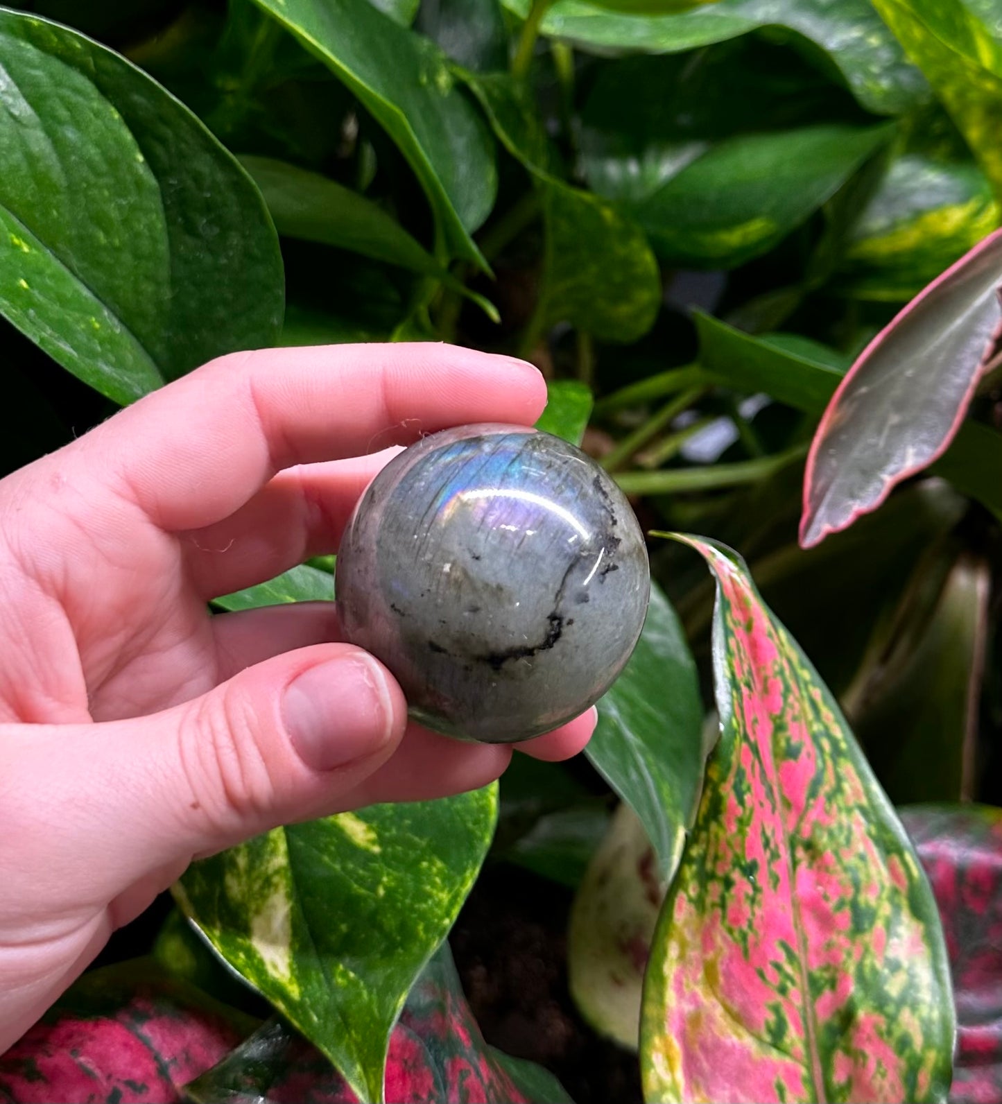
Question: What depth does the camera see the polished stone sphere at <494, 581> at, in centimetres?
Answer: 20.3

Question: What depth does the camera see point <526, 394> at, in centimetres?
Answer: 24.6

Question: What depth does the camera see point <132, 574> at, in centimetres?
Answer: 23.6

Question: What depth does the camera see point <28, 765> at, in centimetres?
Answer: 20.5

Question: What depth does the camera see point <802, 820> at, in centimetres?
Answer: 25.5

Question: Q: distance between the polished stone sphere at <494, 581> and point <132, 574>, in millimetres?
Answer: 68

